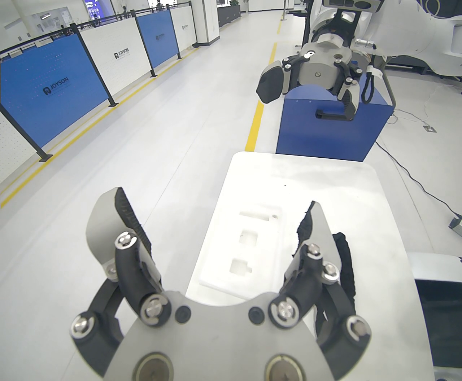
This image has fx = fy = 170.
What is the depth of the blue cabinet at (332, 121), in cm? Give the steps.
True size ≈ 40.5 cm
Opposite edges: (281, 117), (383, 126)
Size in pixels = √((383 − 281)² + (126 − 117)²) = 102 px
Distance = focal length × true size / size in pixels = 170 × 40.5 / 102 = 67.5 cm
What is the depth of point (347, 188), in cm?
63.6
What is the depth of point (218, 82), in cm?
301.0
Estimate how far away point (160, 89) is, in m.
3.14
